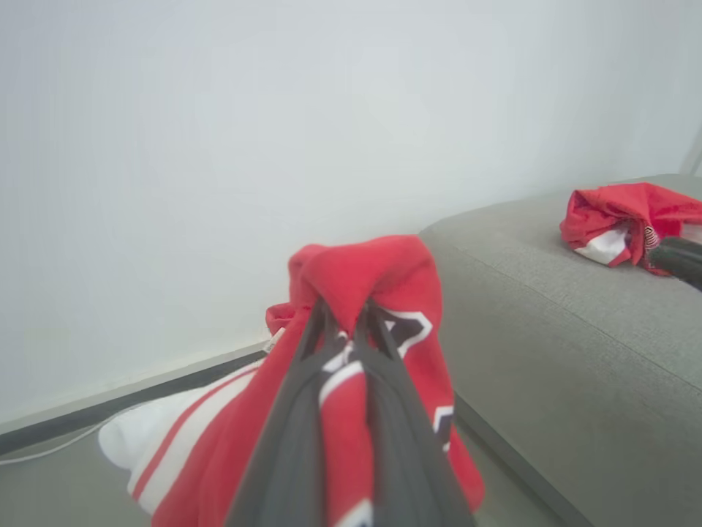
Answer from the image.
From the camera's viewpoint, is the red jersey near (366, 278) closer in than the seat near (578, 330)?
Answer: Yes
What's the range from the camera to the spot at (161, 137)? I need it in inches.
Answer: ~18.9 in
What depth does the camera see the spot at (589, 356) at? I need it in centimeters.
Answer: ~39.7 cm
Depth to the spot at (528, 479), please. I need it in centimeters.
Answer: ~50.8 cm
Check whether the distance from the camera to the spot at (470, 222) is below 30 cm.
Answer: No
